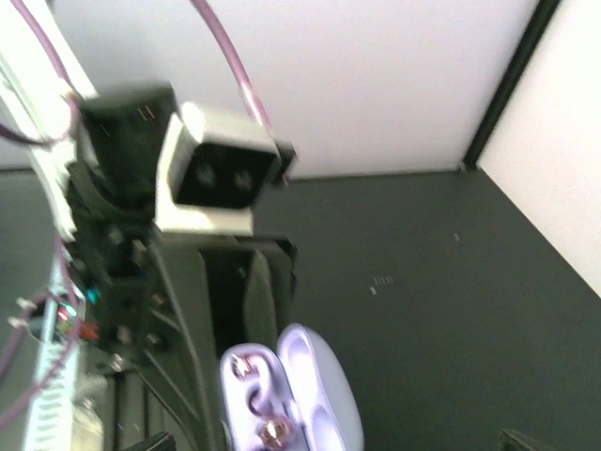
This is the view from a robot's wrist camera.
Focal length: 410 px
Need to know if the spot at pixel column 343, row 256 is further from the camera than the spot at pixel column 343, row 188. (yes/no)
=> no
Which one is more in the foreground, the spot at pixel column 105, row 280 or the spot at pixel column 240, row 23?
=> the spot at pixel column 105, row 280
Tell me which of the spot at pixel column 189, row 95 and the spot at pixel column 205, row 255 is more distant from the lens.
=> the spot at pixel column 189, row 95
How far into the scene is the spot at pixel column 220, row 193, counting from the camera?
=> about 197 mm
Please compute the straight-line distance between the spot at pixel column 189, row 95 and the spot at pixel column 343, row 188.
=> about 324 mm
